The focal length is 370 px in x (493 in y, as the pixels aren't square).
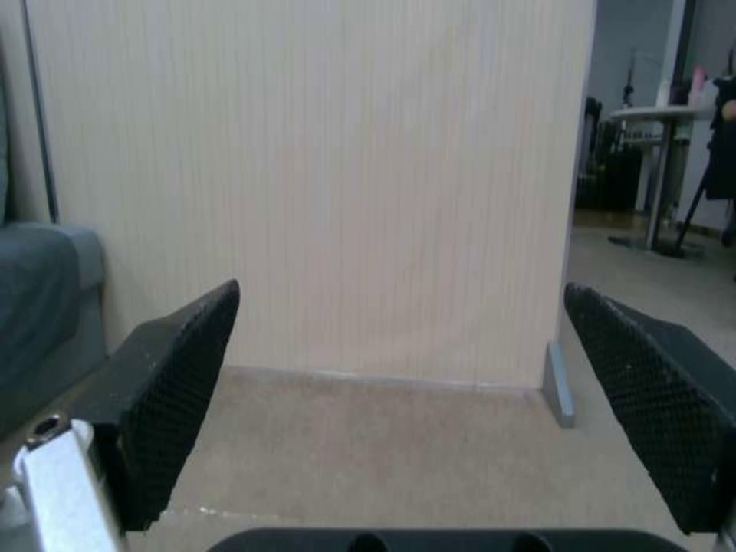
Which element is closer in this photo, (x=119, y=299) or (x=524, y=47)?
(x=524, y=47)

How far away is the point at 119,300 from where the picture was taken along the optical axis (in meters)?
1.039

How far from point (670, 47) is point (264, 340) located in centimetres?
618.8

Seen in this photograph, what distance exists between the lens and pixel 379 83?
873 mm

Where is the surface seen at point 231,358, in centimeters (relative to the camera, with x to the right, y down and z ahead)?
(-39.2, 18.0, 105.8)

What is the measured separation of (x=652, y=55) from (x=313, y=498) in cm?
629.1

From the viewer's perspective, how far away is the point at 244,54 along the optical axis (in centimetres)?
88.1

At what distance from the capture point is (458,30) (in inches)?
32.80

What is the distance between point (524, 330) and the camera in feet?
3.208

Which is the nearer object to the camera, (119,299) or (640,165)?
(119,299)

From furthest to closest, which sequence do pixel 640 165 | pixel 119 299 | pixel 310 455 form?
pixel 640 165 → pixel 119 299 → pixel 310 455

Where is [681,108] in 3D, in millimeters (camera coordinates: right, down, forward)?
(2208, -881, 2600)

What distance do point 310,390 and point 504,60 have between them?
2.505 ft

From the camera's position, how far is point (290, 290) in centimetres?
100.0

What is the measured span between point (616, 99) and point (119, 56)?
5.865 metres

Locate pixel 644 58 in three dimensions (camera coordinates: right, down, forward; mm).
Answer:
(3678, -2163, 4910)

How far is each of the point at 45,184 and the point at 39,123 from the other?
0.117 metres

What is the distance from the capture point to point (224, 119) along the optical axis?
91.8 cm

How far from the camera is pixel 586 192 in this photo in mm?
4418

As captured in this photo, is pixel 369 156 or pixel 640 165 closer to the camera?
pixel 369 156

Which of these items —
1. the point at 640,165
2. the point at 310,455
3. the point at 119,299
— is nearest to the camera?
the point at 310,455

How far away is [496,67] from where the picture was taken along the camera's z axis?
0.843m

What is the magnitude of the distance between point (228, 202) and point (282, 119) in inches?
8.56
